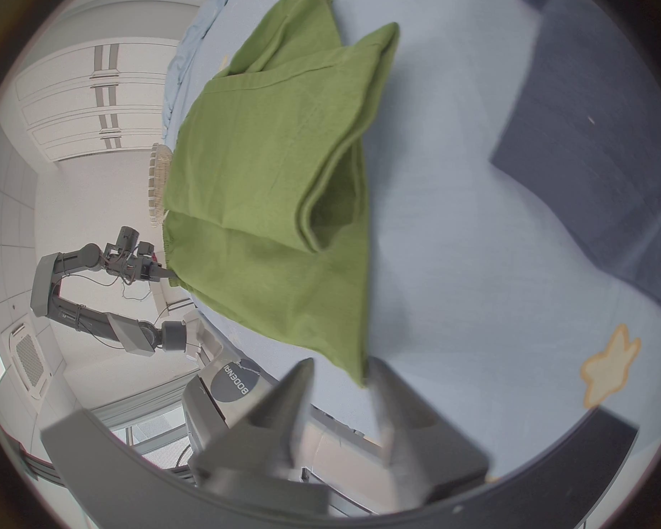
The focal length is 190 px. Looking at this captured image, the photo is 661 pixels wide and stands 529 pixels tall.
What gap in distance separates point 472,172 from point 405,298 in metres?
0.055

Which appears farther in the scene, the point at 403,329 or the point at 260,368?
the point at 260,368

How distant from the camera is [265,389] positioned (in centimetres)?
19.5

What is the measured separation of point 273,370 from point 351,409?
10.1 centimetres

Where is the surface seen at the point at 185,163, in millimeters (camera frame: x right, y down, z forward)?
(-176, -121, 172)

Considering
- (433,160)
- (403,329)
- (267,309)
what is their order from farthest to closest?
(267,309)
(403,329)
(433,160)

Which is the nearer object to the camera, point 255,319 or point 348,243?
point 348,243

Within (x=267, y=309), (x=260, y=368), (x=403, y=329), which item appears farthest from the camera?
(x=260, y=368)

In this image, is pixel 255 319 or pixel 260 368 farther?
pixel 260 368

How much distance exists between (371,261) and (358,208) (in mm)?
24

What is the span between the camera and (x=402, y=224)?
0.070 m

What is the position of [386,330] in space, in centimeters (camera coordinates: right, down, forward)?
(2.7, 3.2, 8.4)

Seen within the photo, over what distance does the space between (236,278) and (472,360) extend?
0.159 m

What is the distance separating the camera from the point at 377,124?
66mm

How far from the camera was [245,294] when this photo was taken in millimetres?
133

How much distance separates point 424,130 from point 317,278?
7.9cm

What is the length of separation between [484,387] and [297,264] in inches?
4.32

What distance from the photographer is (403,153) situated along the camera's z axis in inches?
2.47

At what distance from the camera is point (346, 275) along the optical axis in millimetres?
83

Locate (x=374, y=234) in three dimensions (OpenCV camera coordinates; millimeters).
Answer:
(19, -13, 77)

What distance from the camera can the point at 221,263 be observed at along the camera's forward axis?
0.159 meters

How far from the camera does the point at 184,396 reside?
18.9 cm

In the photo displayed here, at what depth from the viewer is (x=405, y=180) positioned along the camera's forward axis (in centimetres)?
6.5
